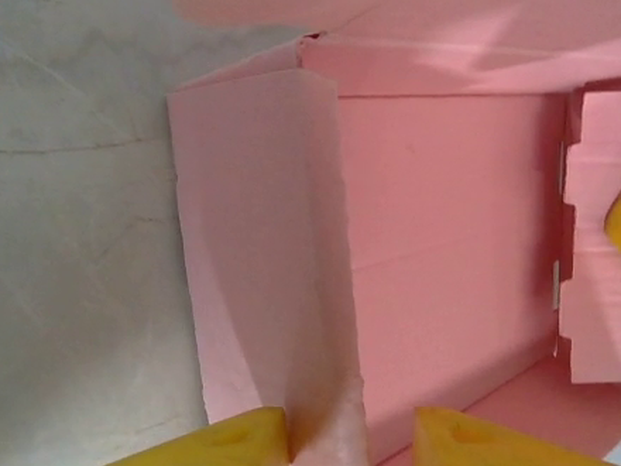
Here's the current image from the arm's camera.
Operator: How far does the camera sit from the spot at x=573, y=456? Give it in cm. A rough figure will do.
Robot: 7cm
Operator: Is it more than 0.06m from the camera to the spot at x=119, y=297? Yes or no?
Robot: Yes
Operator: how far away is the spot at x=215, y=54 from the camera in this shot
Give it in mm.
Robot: 109mm
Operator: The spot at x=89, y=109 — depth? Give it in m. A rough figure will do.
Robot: 0.10m
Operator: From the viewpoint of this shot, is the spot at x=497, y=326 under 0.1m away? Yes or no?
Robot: No
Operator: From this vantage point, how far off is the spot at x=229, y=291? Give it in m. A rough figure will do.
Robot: 0.10m
